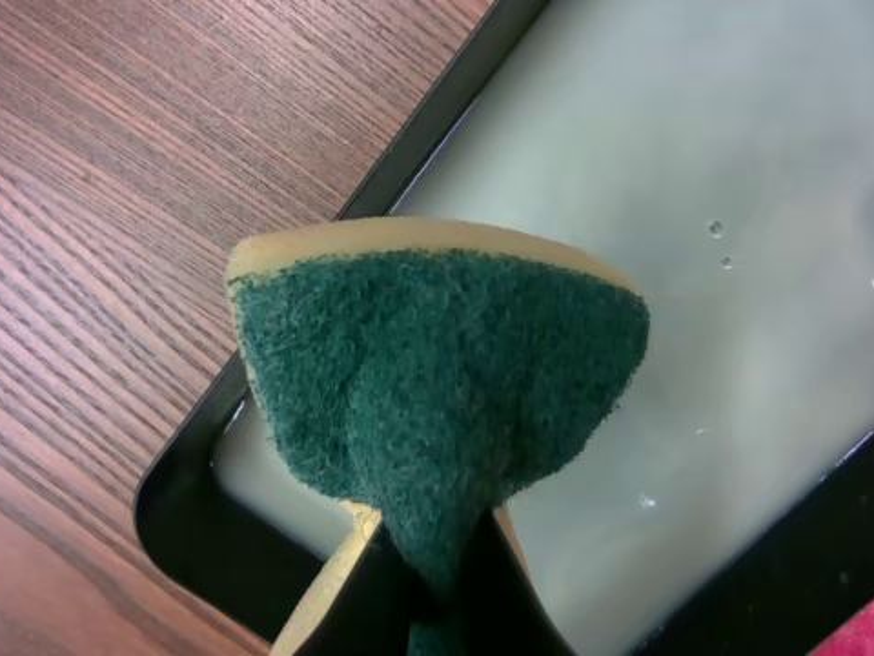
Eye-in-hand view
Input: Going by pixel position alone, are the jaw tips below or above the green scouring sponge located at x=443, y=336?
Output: below
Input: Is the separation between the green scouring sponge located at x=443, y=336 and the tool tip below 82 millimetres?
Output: yes
